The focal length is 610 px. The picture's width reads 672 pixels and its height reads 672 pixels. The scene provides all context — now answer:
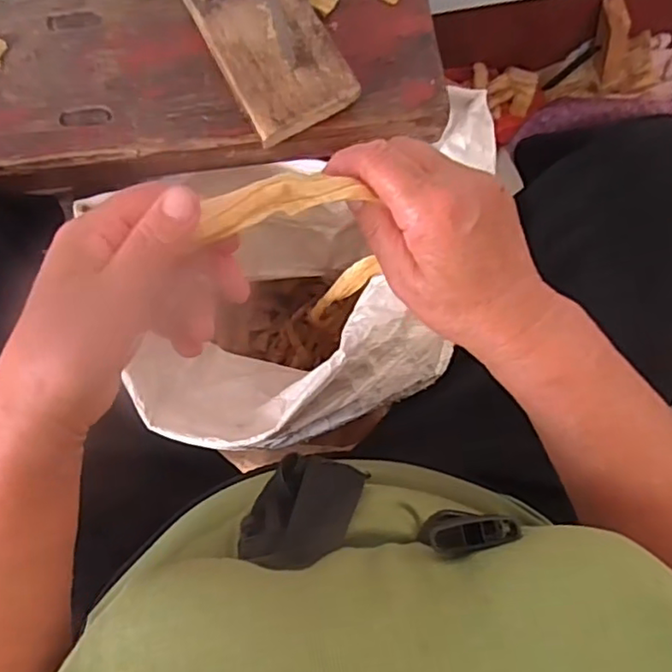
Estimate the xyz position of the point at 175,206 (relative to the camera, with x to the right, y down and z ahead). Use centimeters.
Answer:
(-6.9, -5.3, 25.8)

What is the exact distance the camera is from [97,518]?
0.52 meters

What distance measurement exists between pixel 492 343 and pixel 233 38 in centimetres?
29.3

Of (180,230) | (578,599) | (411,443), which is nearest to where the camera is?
(578,599)

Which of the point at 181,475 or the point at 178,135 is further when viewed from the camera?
the point at 181,475

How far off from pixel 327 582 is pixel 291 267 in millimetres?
409

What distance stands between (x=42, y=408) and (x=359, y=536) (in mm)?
163

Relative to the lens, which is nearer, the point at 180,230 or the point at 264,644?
the point at 264,644

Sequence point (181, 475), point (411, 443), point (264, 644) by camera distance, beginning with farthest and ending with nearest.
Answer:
point (181, 475), point (411, 443), point (264, 644)

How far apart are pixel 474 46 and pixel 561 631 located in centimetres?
83.8

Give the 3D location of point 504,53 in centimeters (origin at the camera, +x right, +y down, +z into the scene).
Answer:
(21.8, -37.6, 91.0)

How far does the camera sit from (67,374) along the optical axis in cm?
23.7

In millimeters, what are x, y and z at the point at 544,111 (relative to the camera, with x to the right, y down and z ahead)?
(270, -293, 897)

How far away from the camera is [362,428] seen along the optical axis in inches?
21.82

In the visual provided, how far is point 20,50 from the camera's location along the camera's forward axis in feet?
1.47

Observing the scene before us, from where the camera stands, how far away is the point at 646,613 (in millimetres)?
221

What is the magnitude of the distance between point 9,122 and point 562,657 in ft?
1.52

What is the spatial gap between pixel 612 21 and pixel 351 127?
522 mm

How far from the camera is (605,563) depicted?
9.91 inches

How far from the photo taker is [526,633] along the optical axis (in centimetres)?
21.3

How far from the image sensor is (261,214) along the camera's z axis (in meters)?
0.29

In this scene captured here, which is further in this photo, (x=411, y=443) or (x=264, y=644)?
(x=411, y=443)

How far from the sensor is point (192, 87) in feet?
1.52
